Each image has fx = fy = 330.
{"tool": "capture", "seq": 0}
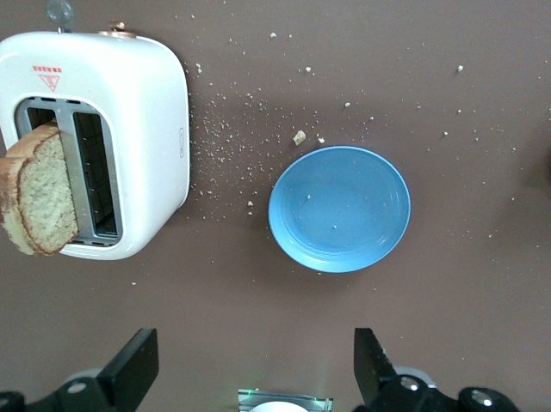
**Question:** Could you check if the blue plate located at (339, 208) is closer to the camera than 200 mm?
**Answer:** no

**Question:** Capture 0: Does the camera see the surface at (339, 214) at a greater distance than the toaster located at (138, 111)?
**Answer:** yes

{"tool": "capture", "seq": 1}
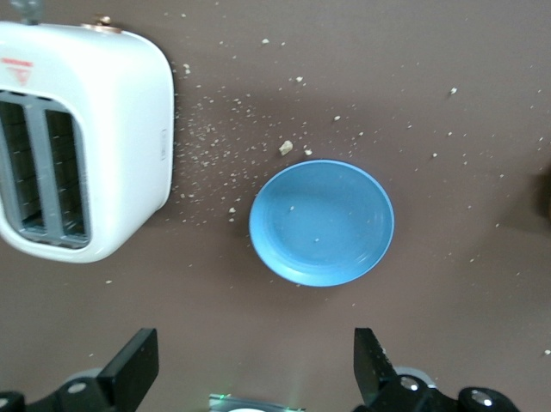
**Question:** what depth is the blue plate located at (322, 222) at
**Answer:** The depth is 475 mm.

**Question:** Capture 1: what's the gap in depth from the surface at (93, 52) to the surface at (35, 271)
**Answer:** 288 mm farther.

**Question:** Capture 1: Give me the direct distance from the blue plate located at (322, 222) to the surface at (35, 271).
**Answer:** Around 490 mm.

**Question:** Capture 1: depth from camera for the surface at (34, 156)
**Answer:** The camera is 296 mm from the surface at (34, 156).

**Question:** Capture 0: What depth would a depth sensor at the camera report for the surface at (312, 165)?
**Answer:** It's about 450 mm away.

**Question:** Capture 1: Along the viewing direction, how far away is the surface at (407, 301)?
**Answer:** Around 535 mm.

